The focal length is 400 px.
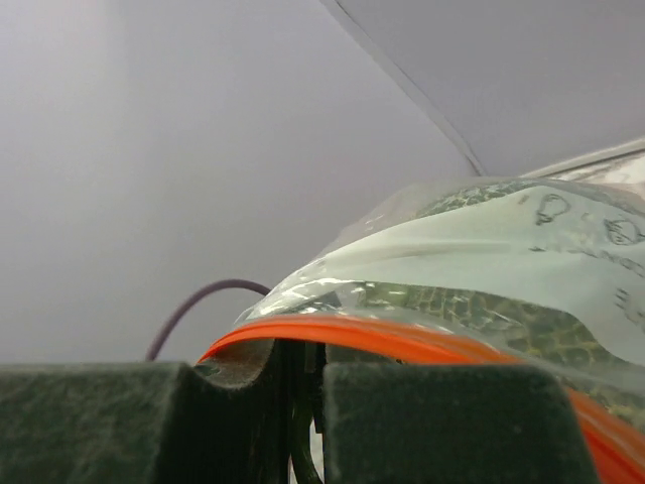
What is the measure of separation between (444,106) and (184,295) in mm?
603

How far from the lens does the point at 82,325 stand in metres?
0.597

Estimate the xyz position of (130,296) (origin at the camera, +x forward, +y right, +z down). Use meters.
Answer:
(0.625, -0.307, 0.084)

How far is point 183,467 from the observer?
0.103ft

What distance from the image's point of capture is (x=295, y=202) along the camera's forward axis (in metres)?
0.735

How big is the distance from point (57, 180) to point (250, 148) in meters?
0.304

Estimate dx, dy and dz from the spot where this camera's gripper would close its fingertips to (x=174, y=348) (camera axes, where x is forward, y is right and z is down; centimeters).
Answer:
(49.6, -23.7, 15.2)

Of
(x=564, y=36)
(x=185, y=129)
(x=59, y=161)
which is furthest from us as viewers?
(x=185, y=129)

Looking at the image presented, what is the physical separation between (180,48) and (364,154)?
381 millimetres

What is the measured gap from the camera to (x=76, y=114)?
0.605m

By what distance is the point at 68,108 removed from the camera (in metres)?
0.601

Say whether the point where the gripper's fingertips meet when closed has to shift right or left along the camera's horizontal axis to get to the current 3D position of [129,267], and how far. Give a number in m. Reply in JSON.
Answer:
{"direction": "left", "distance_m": 0.303}

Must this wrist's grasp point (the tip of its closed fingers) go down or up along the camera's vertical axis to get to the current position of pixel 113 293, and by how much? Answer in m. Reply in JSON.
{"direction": "down", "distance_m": 0.060}

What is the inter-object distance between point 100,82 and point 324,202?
417mm

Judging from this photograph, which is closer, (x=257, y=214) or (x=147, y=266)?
(x=147, y=266)

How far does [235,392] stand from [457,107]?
2.687 feet

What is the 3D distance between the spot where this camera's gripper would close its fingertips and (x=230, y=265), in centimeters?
55.8

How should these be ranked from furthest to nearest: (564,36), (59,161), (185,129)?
(185,129) → (59,161) → (564,36)

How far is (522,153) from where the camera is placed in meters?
0.739

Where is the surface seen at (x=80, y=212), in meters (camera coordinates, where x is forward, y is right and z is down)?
(0.602, -0.374, -0.048)

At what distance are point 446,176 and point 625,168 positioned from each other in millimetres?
349

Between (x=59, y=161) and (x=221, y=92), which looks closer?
(x=59, y=161)

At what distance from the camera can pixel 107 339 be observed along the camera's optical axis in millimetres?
610

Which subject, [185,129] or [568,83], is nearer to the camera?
[568,83]

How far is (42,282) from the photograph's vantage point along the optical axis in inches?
22.80

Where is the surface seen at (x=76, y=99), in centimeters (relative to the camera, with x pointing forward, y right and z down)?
(60.6, -38.3, -22.3)

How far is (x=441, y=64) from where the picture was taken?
0.710 meters
